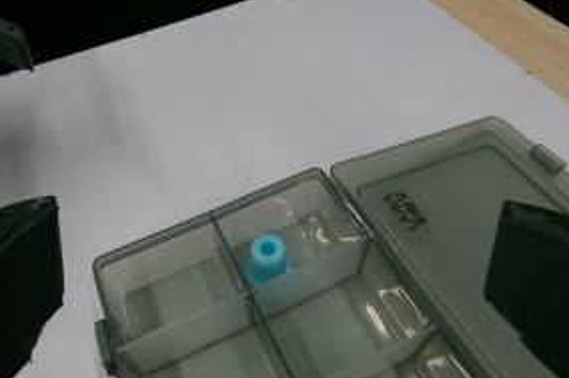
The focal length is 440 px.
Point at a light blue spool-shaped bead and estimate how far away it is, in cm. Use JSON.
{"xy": [269, 263], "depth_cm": 21.1}
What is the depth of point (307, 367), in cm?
21.4
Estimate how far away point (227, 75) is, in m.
0.36
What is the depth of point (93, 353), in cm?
23.2
